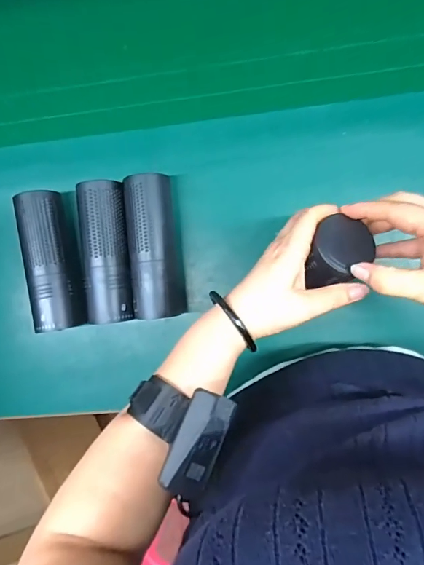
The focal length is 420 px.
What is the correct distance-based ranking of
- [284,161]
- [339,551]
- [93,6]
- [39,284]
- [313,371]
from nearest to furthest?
[339,551]
[313,371]
[39,284]
[284,161]
[93,6]

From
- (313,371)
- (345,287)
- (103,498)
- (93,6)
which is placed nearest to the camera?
(103,498)

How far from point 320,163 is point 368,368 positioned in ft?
0.885

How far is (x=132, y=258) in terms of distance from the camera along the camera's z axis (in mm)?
480

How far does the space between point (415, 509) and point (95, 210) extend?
0.416 metres

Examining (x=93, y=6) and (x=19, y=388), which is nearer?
(x=19, y=388)

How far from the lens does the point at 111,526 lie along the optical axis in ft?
0.926

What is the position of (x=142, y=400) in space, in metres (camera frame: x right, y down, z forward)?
(-0.053, 0.089, 0.316)

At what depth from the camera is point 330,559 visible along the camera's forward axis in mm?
147

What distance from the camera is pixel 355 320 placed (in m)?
0.515

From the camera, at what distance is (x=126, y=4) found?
0.831 meters

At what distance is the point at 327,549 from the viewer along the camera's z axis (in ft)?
0.494

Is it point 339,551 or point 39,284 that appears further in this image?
point 39,284

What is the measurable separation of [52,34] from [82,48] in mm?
62

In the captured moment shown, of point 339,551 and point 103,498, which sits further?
point 103,498

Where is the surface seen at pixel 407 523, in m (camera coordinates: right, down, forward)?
(0.073, 0.090, 0.155)

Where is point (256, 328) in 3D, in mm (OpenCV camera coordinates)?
(36, 37, 338)

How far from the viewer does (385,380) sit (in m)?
0.342

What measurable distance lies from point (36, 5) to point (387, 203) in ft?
2.702

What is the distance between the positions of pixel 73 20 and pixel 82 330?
678 mm

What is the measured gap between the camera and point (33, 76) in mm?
886

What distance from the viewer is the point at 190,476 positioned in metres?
0.277

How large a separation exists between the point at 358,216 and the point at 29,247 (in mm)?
362
